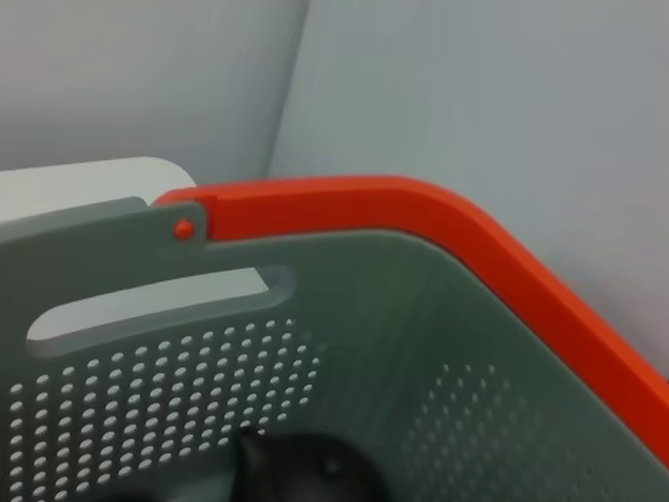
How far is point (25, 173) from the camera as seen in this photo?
24.16 inches

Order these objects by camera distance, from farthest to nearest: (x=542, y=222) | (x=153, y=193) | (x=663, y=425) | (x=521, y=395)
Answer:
(x=153, y=193) → (x=542, y=222) → (x=521, y=395) → (x=663, y=425)

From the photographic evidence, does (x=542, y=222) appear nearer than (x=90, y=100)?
Yes

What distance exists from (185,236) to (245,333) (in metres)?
0.077

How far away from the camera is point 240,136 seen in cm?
73.2

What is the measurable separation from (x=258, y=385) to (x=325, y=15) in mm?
328

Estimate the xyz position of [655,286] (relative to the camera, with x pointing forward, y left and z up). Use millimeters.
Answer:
(418, -157, -18)

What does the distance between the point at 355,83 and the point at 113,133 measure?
191mm

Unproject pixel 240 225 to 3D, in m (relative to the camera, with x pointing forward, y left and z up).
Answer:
(0.346, 0.037, 0.010)

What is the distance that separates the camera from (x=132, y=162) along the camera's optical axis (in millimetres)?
654

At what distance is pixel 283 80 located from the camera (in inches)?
27.97

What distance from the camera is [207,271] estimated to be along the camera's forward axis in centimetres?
34.7

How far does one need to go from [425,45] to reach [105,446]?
313 millimetres

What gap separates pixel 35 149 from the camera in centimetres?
65.3

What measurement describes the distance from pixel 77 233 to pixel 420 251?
15.4 cm

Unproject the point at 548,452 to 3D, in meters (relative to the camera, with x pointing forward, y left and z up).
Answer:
(0.366, -0.092, -0.087)

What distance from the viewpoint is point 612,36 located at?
422 mm

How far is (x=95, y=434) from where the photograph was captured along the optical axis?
0.382 m

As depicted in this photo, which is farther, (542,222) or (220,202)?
(542,222)

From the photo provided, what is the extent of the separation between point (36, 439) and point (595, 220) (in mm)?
286

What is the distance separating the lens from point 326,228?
37.2 centimetres

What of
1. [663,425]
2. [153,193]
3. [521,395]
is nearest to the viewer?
[663,425]

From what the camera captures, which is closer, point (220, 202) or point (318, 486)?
point (220, 202)
